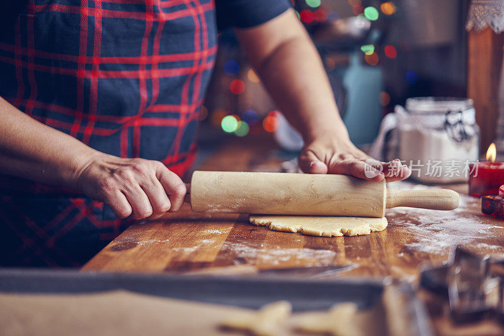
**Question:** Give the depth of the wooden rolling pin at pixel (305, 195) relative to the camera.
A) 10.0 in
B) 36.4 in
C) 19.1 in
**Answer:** B) 36.4 in

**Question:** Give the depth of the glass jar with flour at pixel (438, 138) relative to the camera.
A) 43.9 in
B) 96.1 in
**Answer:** A) 43.9 in

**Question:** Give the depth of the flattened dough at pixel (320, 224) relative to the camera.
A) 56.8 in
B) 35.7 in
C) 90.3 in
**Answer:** B) 35.7 in

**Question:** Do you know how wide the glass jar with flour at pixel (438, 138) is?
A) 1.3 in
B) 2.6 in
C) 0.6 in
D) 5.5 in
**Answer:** D) 5.5 in

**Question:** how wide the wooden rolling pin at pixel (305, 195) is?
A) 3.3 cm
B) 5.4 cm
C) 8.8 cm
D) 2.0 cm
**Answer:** B) 5.4 cm

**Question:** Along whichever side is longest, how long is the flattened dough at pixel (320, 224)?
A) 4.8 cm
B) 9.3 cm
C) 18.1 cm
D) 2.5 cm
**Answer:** C) 18.1 cm

